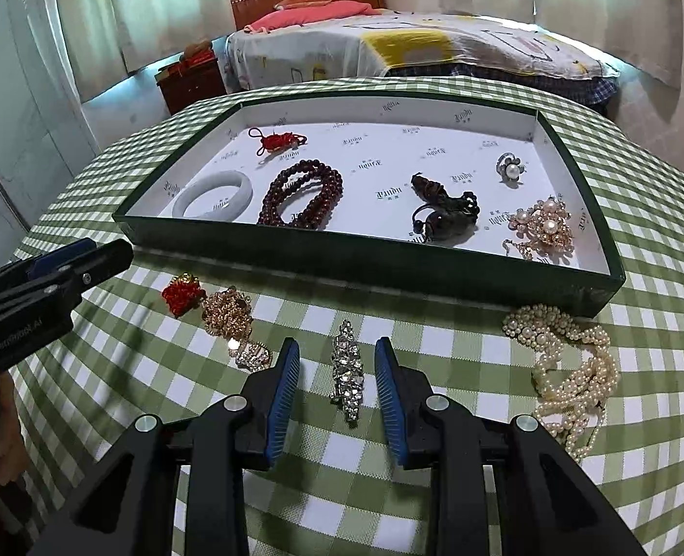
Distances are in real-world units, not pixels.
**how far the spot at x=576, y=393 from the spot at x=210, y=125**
Around 36.3cm

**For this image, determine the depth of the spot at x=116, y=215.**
Around 17.8cm

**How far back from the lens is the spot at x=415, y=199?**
Around 19.0cm

